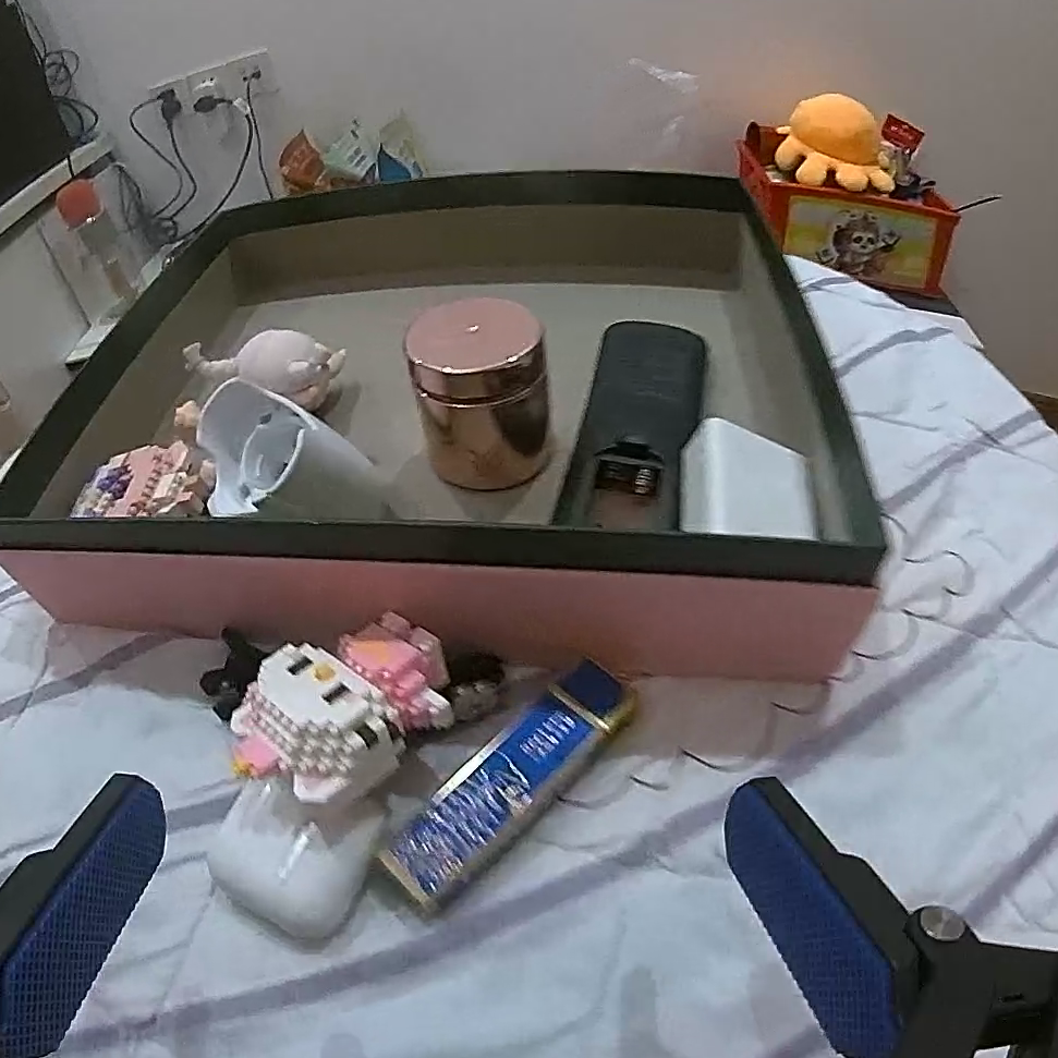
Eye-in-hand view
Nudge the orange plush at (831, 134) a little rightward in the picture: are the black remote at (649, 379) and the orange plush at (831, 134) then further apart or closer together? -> further apart
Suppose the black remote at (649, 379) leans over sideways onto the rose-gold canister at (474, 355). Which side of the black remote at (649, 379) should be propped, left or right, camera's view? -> left
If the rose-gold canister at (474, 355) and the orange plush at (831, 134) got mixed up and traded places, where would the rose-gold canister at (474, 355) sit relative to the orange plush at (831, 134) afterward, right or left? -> right
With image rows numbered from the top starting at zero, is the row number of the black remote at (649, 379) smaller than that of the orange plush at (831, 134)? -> no
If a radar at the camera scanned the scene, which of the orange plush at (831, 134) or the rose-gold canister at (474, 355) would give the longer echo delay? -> the orange plush
